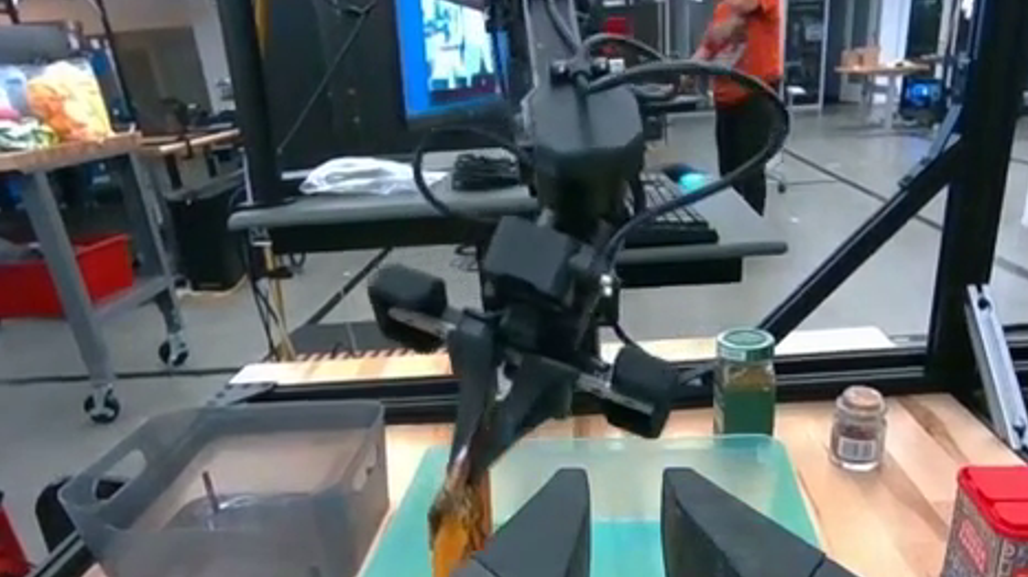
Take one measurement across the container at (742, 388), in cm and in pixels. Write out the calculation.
Real size ≈ 4.6 cm
Opposite edges: (714, 380), (773, 380)
Apparent size = 773 - 714 = 59 px
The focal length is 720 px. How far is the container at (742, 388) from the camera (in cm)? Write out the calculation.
Depth = focal length · real size / apparent size = 720 · 4.6 / 59 = 56.1 cm
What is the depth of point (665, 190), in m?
1.244
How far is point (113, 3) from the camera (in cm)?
455.0
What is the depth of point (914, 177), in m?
0.621
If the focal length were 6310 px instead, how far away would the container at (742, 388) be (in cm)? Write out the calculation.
Depth = focal length · real size / apparent size = 6310 · 4.6 / 59 = 492.0 cm
